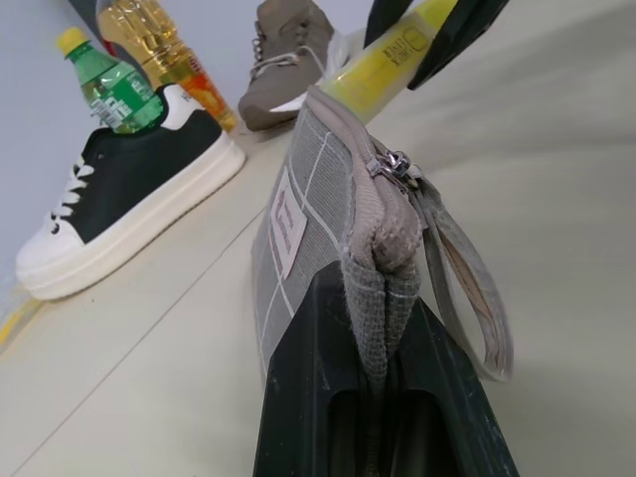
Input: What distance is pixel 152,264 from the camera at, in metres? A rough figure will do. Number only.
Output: 0.35
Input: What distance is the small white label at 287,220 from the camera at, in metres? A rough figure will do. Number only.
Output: 0.15
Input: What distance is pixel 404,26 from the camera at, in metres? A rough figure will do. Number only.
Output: 0.19
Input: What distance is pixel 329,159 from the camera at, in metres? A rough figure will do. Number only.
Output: 0.12
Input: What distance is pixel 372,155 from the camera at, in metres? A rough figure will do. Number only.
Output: 0.09
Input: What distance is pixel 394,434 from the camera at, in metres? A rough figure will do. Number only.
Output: 0.06
